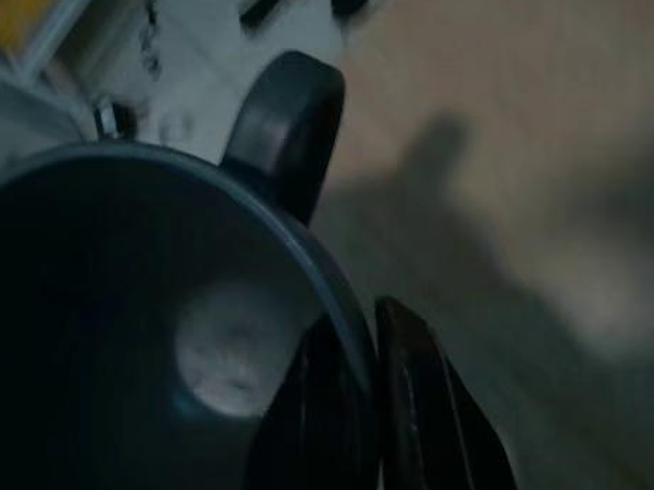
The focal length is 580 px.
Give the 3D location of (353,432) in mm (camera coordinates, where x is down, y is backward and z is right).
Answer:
(25, -76, 4)

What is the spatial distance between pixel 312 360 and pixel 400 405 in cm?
1.5

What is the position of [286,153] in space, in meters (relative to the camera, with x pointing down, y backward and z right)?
(-0.019, -0.119, -0.009)

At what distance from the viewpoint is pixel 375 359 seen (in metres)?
0.09

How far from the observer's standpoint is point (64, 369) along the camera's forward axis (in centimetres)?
13.7

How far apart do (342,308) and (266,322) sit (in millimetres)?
58

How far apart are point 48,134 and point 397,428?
1.15 m

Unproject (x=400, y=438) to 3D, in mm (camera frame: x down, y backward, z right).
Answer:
(25, -73, 9)

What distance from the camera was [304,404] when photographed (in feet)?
0.26

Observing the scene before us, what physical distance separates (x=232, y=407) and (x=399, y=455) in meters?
0.09

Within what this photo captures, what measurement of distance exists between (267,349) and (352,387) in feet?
0.21

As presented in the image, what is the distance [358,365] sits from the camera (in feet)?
0.27

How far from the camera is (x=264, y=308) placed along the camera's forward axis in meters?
0.14

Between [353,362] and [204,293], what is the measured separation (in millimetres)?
72

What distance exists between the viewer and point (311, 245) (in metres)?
0.09

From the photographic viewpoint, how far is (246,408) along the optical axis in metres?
0.15

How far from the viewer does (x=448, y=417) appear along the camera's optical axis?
0.243ft

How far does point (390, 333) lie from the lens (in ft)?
0.28
